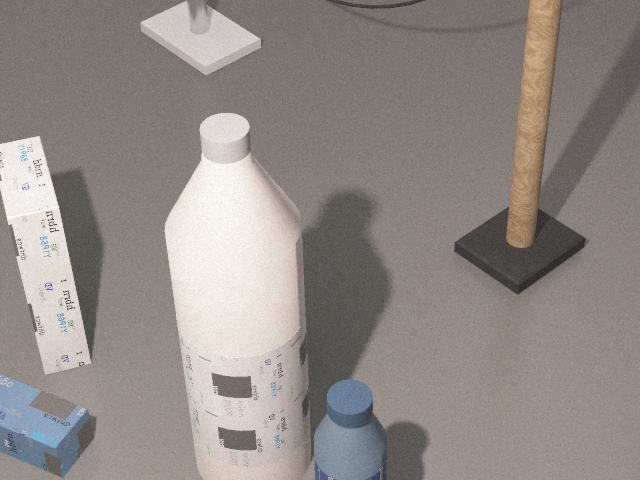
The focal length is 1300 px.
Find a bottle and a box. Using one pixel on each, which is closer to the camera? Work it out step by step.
Bottle: at (350, 436), depth ≈ 85.1 cm
Box: at (42, 255), depth ≈ 97.7 cm
Comparison: 85.1 < 97.7
Closer: bottle
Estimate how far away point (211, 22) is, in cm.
141.3
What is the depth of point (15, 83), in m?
1.363
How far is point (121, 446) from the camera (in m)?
1.003
